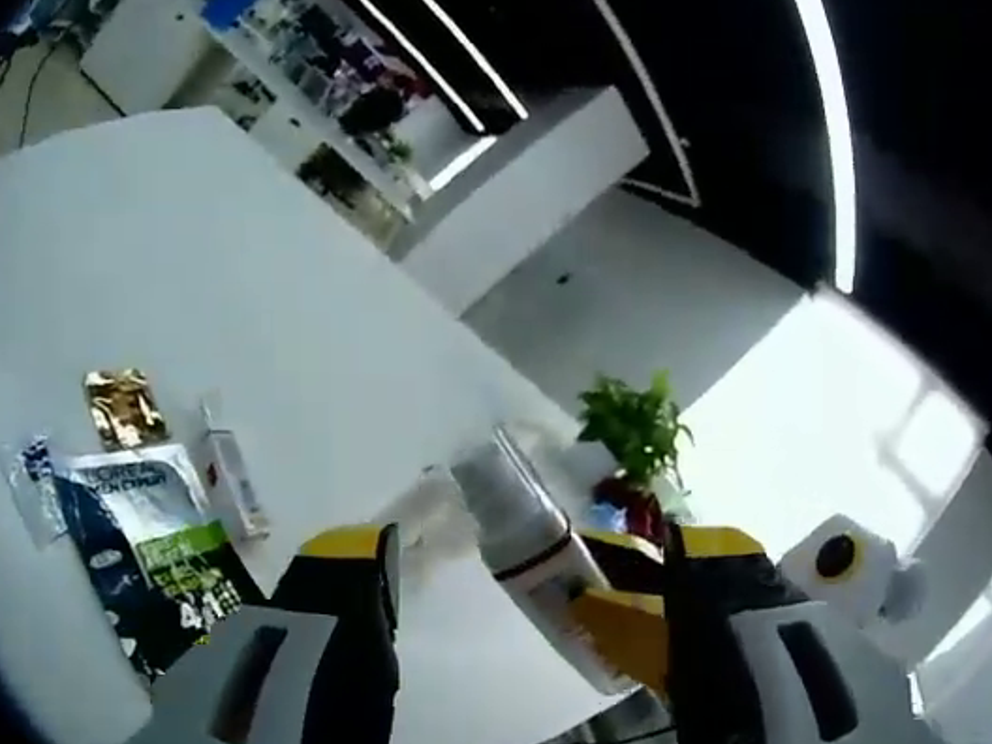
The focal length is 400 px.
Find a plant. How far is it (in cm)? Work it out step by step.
Location: (637, 423)
Opposite edges: (635, 391), (635, 485)
Size in the image = 485 - 391 = 94 px
True size: about 26.9 cm
Distance = focal length * true size / size in the image = 400 * 26.9 / 94 = 114.5 cm
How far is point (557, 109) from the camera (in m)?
2.627
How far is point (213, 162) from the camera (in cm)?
50.3
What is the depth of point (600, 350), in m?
2.985
